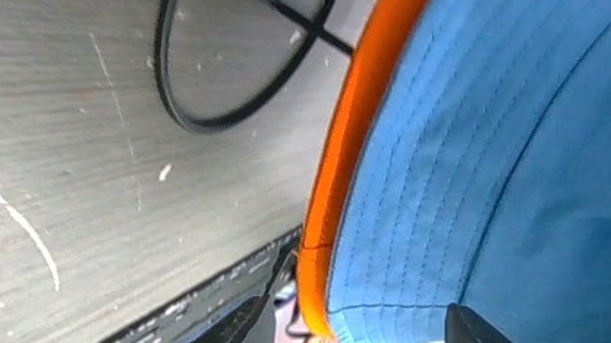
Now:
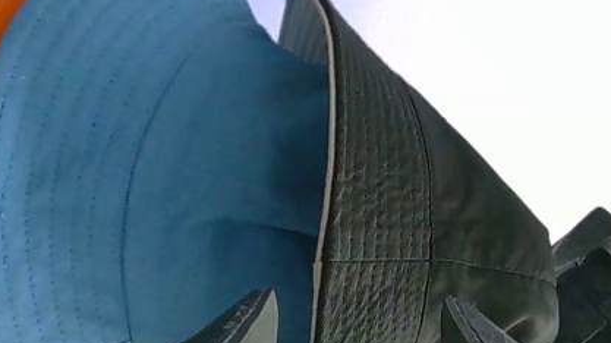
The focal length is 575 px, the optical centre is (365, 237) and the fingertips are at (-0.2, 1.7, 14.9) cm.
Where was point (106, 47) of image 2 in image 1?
out of view
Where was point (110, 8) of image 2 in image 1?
out of view
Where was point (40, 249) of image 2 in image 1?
[412, 199]
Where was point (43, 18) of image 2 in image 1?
out of view
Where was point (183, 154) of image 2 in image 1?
[587, 136]
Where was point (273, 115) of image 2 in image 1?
out of view
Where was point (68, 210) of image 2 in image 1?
[450, 167]
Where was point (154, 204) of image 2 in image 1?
[540, 183]
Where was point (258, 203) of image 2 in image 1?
out of view
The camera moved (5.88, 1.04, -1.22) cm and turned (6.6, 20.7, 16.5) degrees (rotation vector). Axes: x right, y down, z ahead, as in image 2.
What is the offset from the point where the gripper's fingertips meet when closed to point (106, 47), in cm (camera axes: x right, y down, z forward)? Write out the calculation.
In image 1: out of view, so can't triangulate
Depth ≈ 20.1 cm
Right of the camera ≈ -9.2 cm
Down from the camera ≈ -6.7 cm
Offset = (right, down, depth) − fingertips = (-9.2, -6.7, 20.1) − (-0.2, 1.7, 14.9) = (-9.0, -8.4, 5.2) cm
Between the fingers? no
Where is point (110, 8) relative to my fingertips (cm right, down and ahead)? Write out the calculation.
In image 1: out of view, so can't triangulate
Depth ≈ 20.7 cm
Right of the camera ≈ -9.3 cm
Down from the camera ≈ -8.4 cm
Offset = (right, down, depth) − fingertips = (-9.3, -8.4, 20.7) − (-0.2, 1.7, 14.9) = (-9.1, -10.1, 5.8) cm
Between the fingers? no
